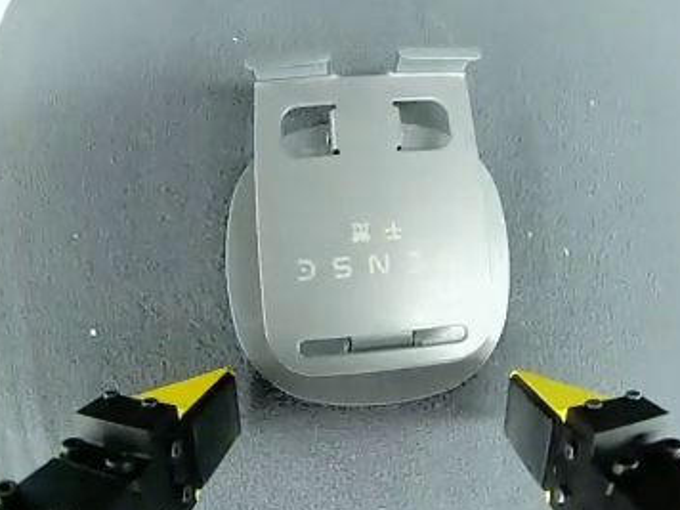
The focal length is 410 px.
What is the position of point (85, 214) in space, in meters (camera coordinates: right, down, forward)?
(-0.086, -0.012, 0.116)

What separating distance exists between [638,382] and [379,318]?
0.105m

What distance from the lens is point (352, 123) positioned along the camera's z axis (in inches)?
3.86

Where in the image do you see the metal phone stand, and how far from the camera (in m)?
[367,264], 0.096 m

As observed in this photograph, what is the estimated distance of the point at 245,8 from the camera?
117mm

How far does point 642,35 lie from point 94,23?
22.7cm

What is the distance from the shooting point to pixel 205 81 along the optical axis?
117 mm

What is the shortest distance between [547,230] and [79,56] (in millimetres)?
180

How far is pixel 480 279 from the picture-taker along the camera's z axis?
96mm

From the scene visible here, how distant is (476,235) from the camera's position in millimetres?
97

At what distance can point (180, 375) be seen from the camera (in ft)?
0.374

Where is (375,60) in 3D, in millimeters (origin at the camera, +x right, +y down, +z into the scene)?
(10, -61, 117)

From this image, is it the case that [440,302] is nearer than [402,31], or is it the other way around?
[440,302]

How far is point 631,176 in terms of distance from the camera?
114mm

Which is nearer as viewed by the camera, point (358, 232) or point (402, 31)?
point (358, 232)

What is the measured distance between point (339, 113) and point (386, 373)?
73mm

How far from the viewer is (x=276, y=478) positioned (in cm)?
11.3
